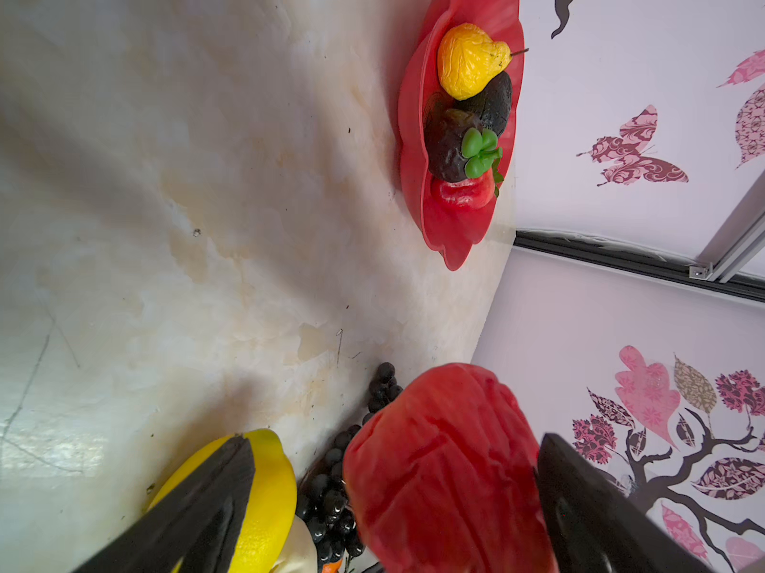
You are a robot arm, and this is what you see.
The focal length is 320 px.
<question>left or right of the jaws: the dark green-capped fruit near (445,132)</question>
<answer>right</answer>
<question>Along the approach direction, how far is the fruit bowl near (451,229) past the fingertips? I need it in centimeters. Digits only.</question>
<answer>27.7</answer>
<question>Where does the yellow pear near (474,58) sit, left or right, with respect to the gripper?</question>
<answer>right</answer>
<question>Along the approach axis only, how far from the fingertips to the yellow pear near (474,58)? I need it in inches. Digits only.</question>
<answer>10.2</answer>
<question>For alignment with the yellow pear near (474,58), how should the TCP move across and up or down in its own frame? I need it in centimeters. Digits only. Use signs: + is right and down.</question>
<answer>(+7.1, -11.9)</answer>
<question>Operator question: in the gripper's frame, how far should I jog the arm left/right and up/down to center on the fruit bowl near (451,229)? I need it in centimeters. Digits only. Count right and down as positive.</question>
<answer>(+6.8, +3.1)</answer>
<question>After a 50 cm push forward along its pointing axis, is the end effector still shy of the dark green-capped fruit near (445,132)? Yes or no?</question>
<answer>no</answer>
